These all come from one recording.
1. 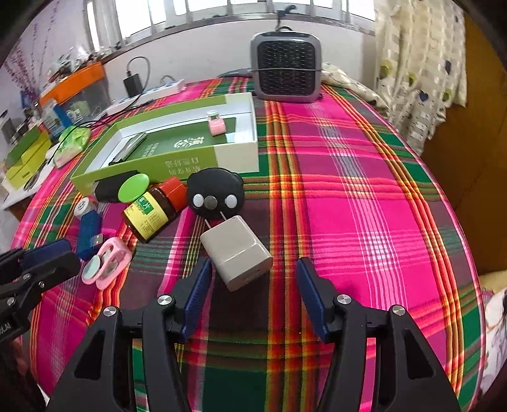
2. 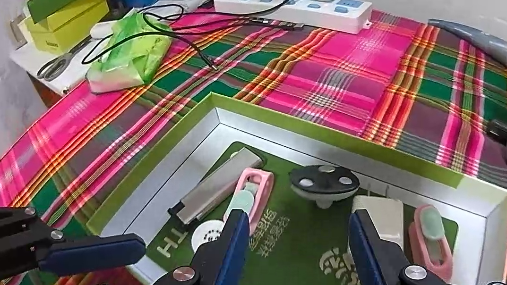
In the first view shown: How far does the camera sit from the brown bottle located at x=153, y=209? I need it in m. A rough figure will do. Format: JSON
{"answer_m": 0.13}
